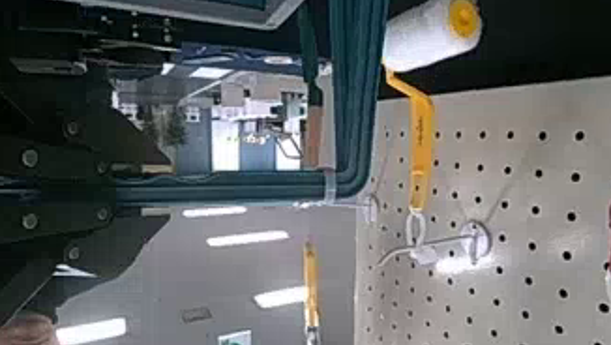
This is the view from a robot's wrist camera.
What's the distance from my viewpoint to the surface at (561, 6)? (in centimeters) about 29.4cm
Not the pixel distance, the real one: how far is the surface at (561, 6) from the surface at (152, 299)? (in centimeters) about 352.6cm
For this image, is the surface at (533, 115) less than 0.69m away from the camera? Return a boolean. true
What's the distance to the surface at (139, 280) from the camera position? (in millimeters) about 3359mm
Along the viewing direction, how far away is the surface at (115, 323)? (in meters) about 3.145m
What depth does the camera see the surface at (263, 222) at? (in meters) about 3.953m
